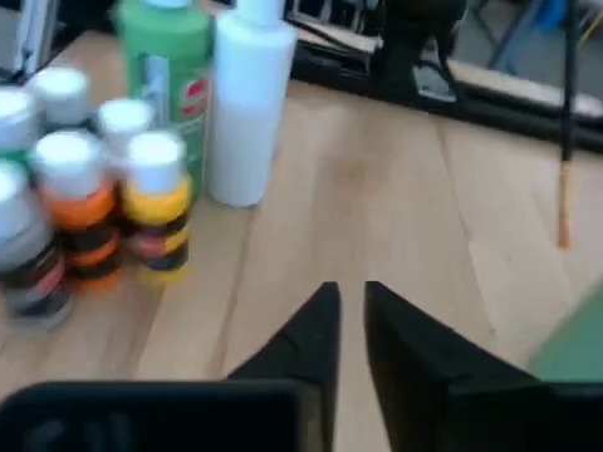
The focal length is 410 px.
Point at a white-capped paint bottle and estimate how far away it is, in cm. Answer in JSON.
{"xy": [255, 38], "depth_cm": 23.1}
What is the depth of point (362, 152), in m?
0.415
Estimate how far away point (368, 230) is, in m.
0.342
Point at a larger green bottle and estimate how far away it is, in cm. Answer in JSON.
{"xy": [163, 25], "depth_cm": 21.7}
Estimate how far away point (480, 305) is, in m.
0.317
